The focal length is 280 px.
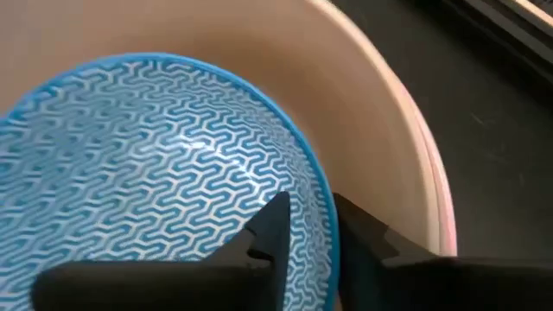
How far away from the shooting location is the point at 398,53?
20.8 cm

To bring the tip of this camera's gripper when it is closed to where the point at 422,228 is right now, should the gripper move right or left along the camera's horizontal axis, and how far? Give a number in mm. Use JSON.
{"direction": "right", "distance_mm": 35}

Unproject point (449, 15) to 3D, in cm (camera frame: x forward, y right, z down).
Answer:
(20.9, 13.0, -10.7)

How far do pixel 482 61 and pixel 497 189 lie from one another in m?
0.092

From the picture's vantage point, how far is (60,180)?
10.3cm

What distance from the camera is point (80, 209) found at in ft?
0.342

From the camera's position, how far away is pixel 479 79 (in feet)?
0.643

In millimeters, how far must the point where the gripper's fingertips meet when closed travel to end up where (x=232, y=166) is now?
32

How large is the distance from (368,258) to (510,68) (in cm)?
20.8

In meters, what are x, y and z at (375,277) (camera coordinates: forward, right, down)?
(0.068, 0.024, 0.029)

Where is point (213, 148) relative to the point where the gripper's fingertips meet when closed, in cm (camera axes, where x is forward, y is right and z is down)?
(0.2, -3.5, -2.2)

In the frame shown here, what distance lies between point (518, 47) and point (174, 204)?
238mm

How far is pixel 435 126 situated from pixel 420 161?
121mm

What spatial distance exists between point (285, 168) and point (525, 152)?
17.6 centimetres

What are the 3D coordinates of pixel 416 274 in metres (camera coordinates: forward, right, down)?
(0.052, 0.026, 0.022)

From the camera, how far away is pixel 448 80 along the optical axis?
0.198 metres

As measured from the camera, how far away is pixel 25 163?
3.77 inches

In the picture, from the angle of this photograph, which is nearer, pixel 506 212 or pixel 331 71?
pixel 331 71

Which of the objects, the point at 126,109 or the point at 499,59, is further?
the point at 499,59

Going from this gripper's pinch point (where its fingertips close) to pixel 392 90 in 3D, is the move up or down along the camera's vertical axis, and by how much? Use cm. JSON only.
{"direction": "up", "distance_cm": 4.2}

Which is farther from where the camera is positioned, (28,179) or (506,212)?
(506,212)

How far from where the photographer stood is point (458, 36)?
206 millimetres

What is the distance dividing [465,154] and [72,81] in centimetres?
21.6

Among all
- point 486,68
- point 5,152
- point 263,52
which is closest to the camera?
point 5,152

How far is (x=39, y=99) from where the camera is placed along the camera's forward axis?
9.2 cm

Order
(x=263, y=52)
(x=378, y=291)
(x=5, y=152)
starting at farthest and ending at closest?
(x=263, y=52), (x=5, y=152), (x=378, y=291)

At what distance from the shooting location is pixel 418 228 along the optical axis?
8.8cm
